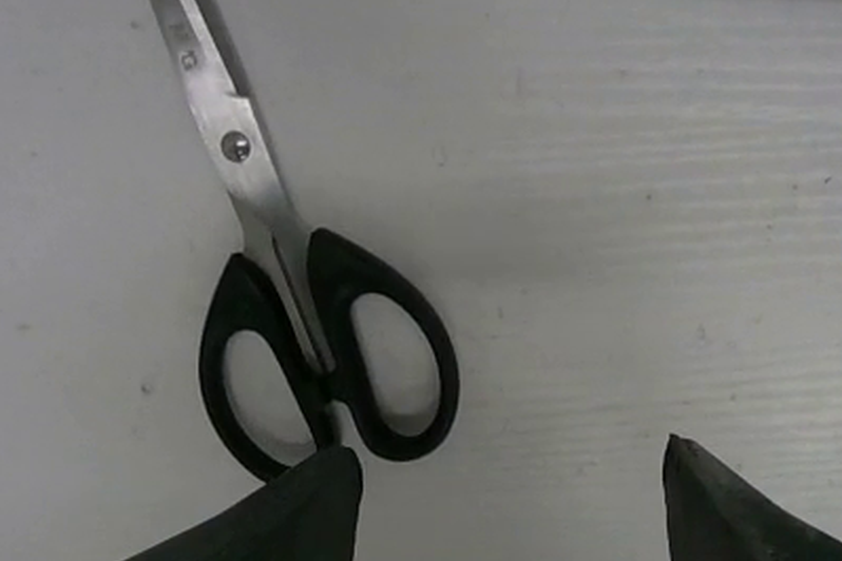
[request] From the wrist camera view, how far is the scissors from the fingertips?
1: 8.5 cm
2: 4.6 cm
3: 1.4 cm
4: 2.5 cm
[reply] 1
